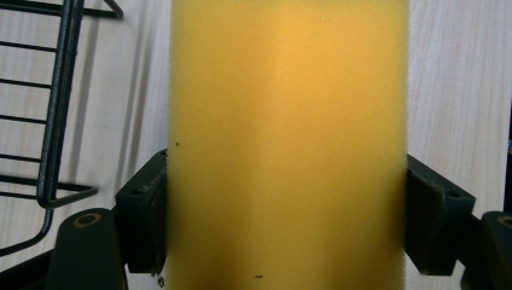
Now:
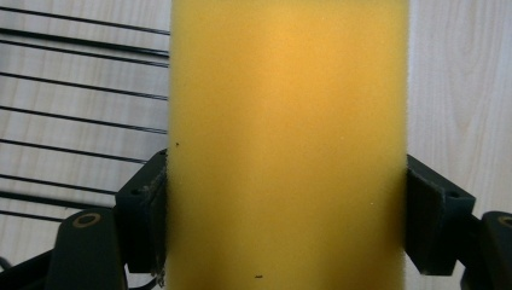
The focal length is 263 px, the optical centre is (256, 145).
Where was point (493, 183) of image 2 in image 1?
[429, 143]
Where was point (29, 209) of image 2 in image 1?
out of view
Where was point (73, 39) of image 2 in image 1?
out of view
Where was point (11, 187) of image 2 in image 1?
out of view
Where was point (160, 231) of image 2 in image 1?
on the gripper
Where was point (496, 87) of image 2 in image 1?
[435, 38]
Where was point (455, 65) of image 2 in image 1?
hidden
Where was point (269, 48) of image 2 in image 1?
moved
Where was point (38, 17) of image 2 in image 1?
out of view
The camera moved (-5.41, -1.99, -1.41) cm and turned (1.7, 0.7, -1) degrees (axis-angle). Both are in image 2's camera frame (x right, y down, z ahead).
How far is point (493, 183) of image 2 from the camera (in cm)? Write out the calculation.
Same point in image 1: (429, 143)
Lens distortion: small
Corrected for the turn = (429, 143) rotated by (-1.7, -0.7, 1) degrees = (424, 154)
Disparity in x = 424 - 493 = -69 px
Pixels from centre = 424 - 256 = 168 px
Depth = (focal length * move right - pixels from centre * move ahead) / disparity = (263 * (-5.41) - 168 * (-1.41)) / (-69) = (-1422.83 - (-236.88)) / (-69) = -1185.95 / (-69) = 17.2 cm
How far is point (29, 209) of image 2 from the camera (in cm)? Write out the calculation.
Same point in image 1: out of view, so can't triangulate
Depth by eye ≈ 16.6 cm
